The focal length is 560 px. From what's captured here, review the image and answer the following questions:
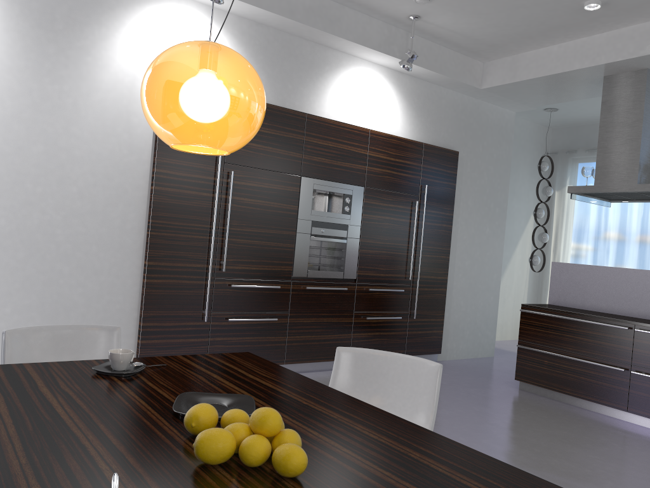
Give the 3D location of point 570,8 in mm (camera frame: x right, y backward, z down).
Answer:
(2136, -4887, -2042)

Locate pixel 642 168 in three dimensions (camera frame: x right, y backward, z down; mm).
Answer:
(3030, -5369, -723)

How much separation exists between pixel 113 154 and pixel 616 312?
4705mm

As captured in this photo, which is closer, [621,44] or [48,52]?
[48,52]

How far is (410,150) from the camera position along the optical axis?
6177 mm

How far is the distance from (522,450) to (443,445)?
8.84 ft

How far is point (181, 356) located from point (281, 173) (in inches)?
124

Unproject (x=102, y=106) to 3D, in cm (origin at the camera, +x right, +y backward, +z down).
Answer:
(-170, -431, -105)

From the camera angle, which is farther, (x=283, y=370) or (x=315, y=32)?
(x=315, y=32)

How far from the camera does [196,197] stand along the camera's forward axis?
473 cm

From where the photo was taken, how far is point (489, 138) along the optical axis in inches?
278

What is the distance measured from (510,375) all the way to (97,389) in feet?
17.8

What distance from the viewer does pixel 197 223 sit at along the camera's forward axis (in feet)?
15.6

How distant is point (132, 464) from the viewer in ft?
3.95

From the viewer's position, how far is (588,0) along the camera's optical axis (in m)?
4.71

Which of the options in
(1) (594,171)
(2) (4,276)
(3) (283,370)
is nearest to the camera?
(3) (283,370)

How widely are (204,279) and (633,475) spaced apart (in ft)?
11.3

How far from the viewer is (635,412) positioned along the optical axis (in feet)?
15.4

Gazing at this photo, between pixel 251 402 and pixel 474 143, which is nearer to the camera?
pixel 251 402

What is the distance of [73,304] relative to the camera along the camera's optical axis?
14.0 feet

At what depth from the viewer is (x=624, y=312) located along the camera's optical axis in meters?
5.28

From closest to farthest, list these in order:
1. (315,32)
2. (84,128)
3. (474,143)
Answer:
(84,128) → (315,32) → (474,143)

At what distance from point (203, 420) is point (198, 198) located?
3559 millimetres
